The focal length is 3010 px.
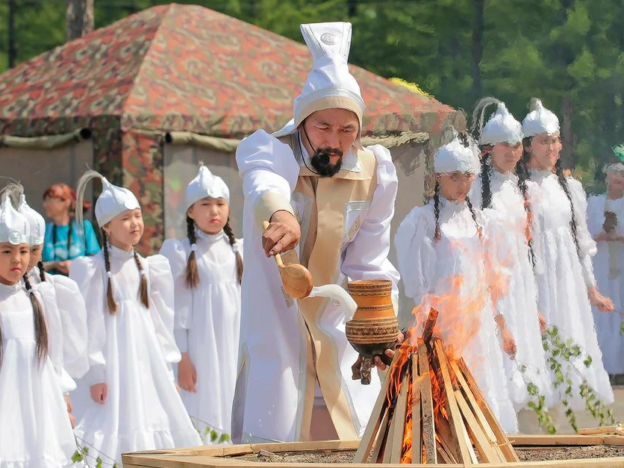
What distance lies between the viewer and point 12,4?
205 feet

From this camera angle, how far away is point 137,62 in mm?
28028

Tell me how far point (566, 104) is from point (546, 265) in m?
3.31

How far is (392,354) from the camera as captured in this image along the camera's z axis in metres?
8.37

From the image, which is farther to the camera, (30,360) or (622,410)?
(622,410)

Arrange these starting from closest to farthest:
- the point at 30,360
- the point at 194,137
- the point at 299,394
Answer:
the point at 299,394, the point at 30,360, the point at 194,137

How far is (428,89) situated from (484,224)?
6.45 m

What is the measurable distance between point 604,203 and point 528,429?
1420 millimetres

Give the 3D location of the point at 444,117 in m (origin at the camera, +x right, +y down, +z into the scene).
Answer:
(0.50, -0.44, 11.38)

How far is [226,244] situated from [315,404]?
8.33m

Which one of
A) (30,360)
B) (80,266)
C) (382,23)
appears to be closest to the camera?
(30,360)

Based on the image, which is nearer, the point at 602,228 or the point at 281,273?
the point at 281,273

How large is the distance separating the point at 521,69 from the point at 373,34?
43461mm

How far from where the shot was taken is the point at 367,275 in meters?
9.93

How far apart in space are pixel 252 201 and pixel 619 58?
252 inches

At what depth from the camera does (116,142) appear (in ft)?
86.3

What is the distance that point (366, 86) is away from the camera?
96.5 ft

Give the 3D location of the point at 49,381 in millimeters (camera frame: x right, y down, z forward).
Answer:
(-1133, 638, 13039)

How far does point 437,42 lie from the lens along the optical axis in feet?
38.2

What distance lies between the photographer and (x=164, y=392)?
53.9ft

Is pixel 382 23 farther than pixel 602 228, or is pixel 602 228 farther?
pixel 382 23

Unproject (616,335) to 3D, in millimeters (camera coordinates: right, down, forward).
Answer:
(2166, 721, 21404)

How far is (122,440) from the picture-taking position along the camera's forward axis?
15789 mm
